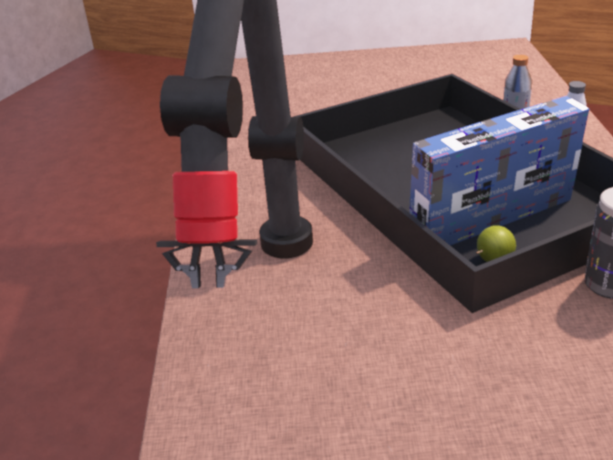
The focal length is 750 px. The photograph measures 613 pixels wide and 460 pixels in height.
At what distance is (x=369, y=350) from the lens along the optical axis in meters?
1.026

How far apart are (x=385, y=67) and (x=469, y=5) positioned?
0.293m

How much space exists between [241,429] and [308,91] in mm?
1030

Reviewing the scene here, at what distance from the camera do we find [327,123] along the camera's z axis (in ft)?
5.017

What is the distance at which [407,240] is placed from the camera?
1.188 m

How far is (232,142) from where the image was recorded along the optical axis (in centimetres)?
158.2

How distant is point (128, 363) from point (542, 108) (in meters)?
1.567

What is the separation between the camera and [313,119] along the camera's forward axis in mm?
1509

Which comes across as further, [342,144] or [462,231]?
[342,144]

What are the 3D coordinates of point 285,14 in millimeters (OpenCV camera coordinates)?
(-55, -553, 1934)

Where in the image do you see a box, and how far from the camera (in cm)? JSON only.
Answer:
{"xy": [497, 169], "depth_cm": 117.0}

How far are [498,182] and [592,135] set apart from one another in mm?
436

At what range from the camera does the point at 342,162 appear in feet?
4.334

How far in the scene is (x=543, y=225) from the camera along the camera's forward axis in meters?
1.243

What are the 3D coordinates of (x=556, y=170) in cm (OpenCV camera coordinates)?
(41.9, -10.0, 124.1)

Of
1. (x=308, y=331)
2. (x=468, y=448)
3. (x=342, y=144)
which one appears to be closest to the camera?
(x=468, y=448)

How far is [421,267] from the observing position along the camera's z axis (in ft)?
3.843

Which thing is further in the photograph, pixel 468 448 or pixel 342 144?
pixel 342 144
